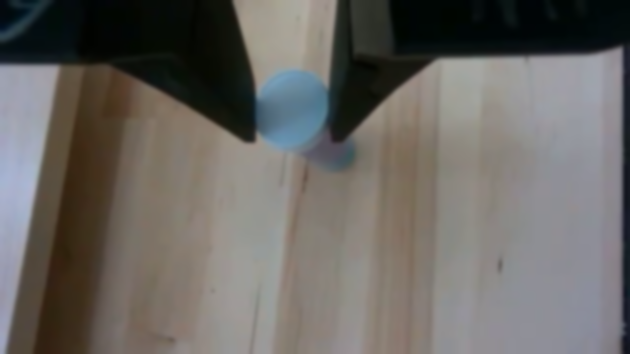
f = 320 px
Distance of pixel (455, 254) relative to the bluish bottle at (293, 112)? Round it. 9 cm
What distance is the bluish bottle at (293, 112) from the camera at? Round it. 10 cm
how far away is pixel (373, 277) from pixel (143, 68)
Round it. 12 cm
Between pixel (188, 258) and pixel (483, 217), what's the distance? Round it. 15 cm
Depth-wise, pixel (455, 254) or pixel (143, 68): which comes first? Pixel (143, 68)
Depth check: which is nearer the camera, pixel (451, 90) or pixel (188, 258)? Pixel (451, 90)
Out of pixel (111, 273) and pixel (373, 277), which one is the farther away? Pixel (111, 273)
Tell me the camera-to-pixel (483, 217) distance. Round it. 14 cm
